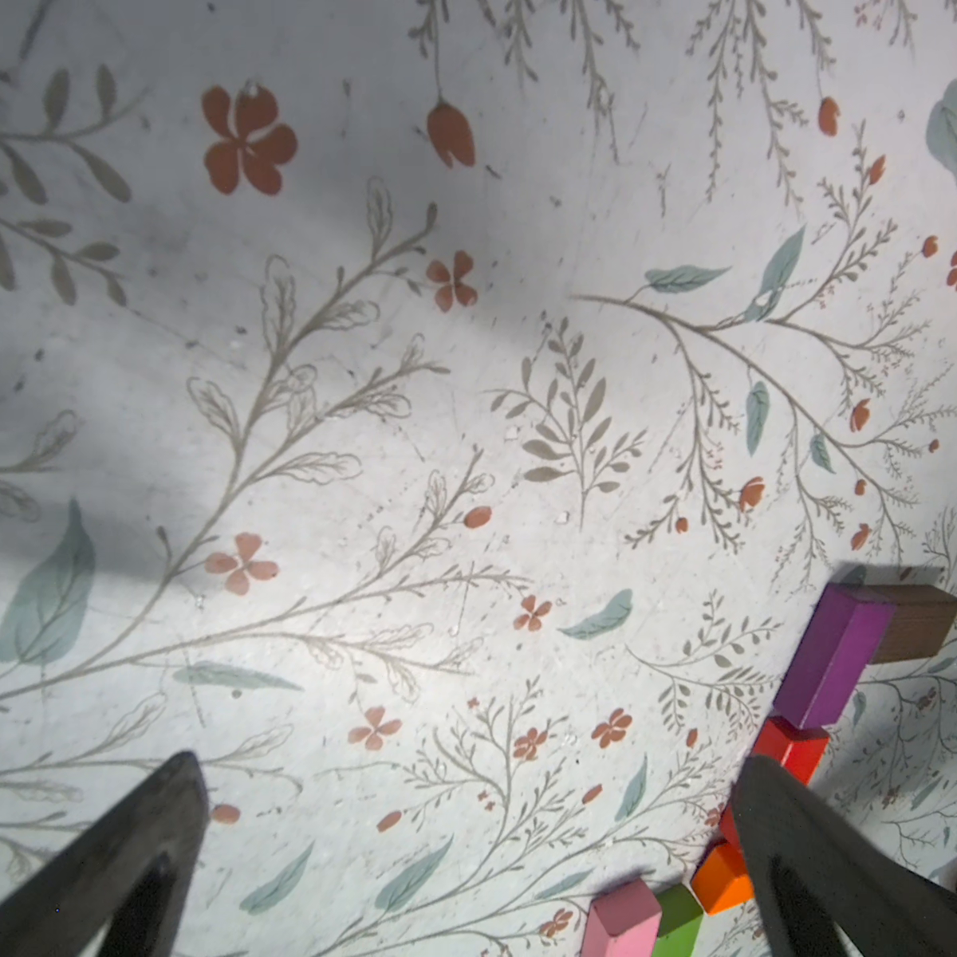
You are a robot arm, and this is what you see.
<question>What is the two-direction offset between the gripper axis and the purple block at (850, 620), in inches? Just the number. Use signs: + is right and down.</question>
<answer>(5.9, 2.2)</answer>
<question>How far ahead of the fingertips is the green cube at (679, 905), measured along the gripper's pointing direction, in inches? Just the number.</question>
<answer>3.0</answer>
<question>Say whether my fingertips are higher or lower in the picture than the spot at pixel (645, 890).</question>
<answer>higher</answer>
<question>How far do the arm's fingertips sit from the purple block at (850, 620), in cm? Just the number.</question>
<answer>19.2</answer>
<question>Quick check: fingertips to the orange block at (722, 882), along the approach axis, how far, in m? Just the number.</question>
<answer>0.081</answer>
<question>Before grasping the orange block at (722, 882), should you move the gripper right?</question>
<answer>yep</answer>
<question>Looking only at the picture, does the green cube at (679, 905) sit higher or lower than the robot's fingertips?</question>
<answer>lower</answer>
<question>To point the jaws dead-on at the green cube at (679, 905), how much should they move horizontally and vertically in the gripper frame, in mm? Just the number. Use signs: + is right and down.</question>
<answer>(96, 191)</answer>
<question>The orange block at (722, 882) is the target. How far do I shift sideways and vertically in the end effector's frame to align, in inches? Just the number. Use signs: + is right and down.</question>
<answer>(4.5, 7.1)</answer>
